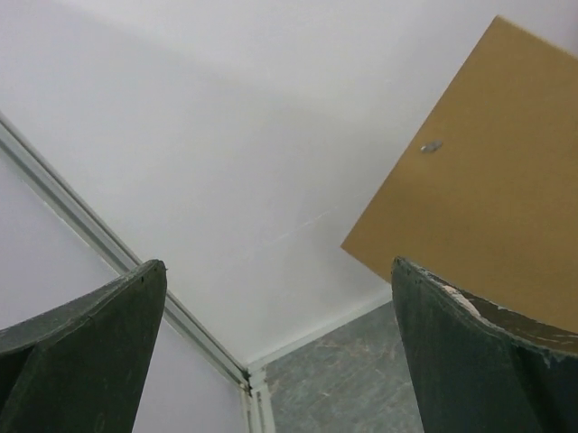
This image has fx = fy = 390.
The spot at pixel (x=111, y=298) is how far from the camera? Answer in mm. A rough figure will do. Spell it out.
One hundred one millimetres.
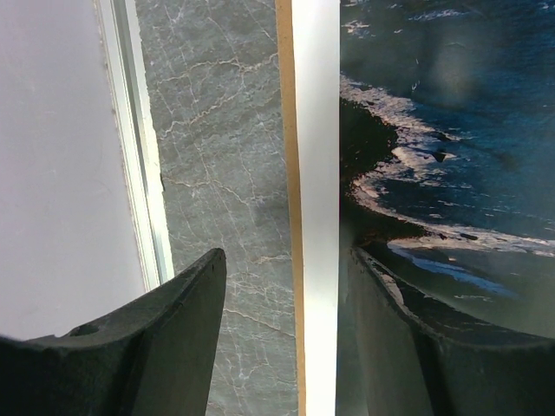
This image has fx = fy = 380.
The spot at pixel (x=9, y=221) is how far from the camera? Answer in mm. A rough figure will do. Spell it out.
Two hundred sixteen millimetres.
